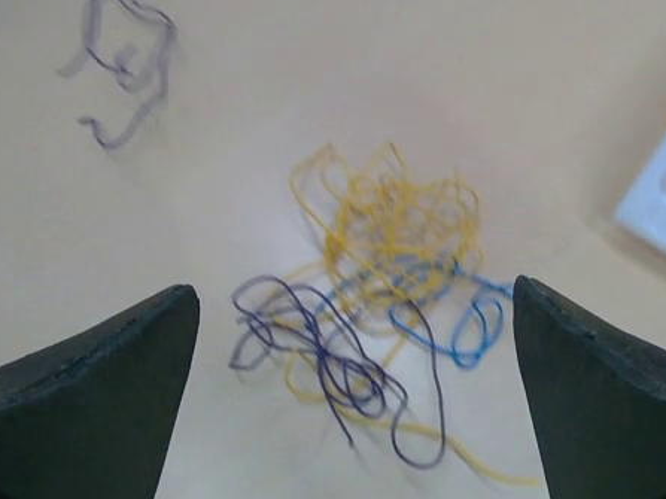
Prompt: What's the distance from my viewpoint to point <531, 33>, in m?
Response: Roughly 0.420 meters from the viewpoint.

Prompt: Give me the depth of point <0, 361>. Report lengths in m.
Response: Close to 0.376 meters.

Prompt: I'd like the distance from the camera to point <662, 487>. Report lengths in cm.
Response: 7.2 centimeters.

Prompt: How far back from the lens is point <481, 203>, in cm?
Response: Estimated at 37.5 centimeters.

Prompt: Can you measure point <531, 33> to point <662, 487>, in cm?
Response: The distance is about 41.1 centimeters.

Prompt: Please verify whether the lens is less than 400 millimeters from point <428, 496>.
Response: yes

